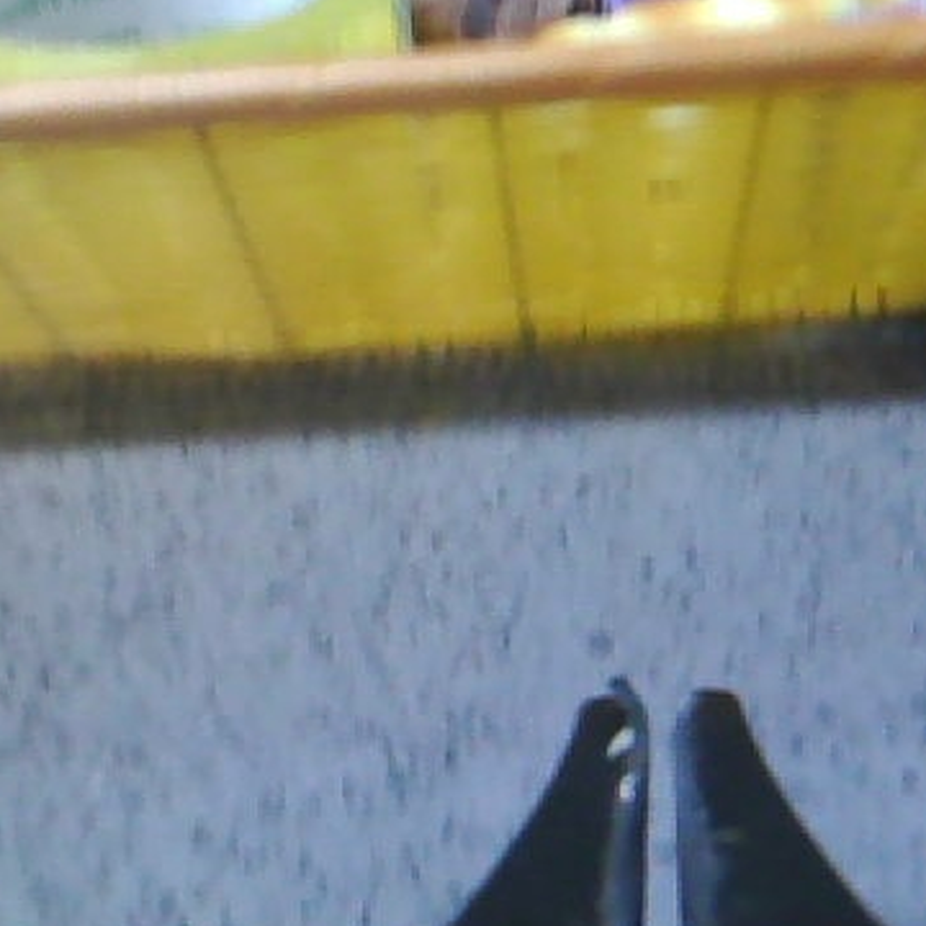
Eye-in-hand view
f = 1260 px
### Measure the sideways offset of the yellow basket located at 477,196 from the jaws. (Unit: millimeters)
27 millimeters to the left

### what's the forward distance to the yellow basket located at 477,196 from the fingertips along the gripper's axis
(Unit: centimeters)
11.1 centimeters

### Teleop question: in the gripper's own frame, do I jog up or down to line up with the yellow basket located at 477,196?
up

